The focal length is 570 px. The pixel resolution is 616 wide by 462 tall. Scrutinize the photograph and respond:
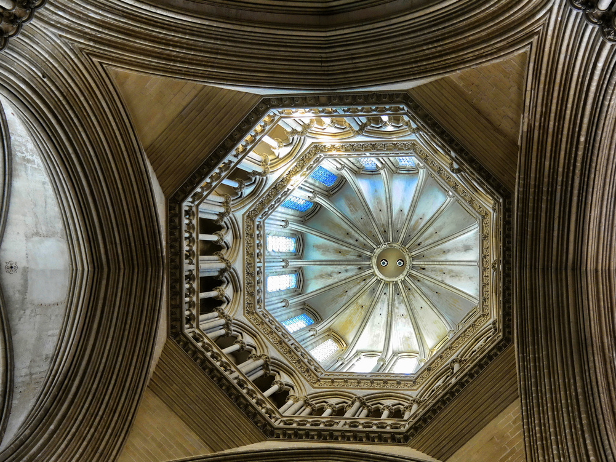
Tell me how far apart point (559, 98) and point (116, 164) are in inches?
316

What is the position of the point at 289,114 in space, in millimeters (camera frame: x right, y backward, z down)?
(-374, -11618, -2330)

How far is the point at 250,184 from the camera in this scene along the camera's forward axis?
525 inches

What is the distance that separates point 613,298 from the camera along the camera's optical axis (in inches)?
400

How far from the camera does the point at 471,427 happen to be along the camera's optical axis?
410 inches

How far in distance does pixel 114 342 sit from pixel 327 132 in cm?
636

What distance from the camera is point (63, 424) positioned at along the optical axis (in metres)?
9.93

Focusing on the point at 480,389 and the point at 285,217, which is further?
the point at 285,217

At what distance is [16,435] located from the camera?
9.36m

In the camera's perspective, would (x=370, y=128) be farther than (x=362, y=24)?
Yes

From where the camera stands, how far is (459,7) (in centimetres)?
943

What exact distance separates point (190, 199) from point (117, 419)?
15.1ft

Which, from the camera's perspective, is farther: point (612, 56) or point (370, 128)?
point (370, 128)

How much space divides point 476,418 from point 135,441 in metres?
6.48

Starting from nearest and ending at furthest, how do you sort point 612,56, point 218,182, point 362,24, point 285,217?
1. point 612,56
2. point 362,24
3. point 218,182
4. point 285,217

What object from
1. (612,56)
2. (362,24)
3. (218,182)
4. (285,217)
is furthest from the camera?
(285,217)

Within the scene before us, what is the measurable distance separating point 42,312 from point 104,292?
1429mm

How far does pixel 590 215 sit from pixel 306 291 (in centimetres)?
1155

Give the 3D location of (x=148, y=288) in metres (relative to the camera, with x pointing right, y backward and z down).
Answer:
(-3.30, -11.67, 1.20)

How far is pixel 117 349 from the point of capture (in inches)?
443

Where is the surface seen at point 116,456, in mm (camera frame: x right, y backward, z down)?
(-3507, -10062, 4122)

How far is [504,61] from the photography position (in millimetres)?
9716

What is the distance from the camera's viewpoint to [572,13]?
8593mm
